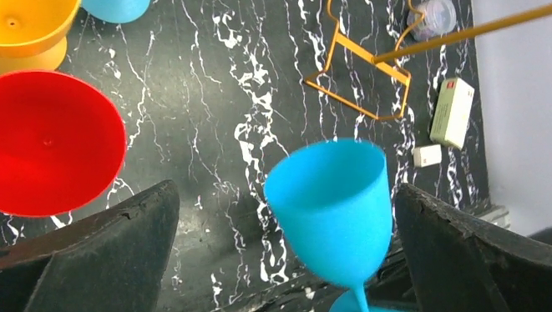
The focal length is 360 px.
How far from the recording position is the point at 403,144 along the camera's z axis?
1.947ft

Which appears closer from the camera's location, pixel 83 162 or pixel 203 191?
pixel 83 162

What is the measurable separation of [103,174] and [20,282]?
0.607 ft

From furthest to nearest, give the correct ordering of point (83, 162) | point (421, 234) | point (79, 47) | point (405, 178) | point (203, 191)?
point (405, 178) > point (203, 191) > point (79, 47) > point (83, 162) > point (421, 234)

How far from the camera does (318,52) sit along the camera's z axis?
502 millimetres

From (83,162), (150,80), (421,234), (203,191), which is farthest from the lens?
(203,191)

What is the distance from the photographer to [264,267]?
0.467 metres

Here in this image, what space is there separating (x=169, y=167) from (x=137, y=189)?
40 millimetres

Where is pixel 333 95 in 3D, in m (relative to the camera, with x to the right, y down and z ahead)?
(0.083, -0.087, 0.513)

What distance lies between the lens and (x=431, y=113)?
62.7 centimetres

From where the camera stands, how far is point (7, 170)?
24.0 centimetres

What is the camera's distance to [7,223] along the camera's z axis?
0.334 m

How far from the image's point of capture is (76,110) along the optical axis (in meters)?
0.258

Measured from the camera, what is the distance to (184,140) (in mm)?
413

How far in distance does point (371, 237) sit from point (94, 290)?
17.6cm

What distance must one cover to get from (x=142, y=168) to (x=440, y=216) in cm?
34.4

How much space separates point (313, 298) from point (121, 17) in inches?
16.76

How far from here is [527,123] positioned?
2.223ft

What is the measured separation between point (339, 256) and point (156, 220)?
0.142 meters

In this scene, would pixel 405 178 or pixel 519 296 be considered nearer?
pixel 519 296

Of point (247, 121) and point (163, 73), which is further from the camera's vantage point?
point (247, 121)

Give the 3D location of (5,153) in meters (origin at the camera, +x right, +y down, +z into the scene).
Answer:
(-0.183, -0.002, 0.250)

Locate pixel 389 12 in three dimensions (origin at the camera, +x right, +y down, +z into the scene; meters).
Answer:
(0.185, -0.234, 0.570)
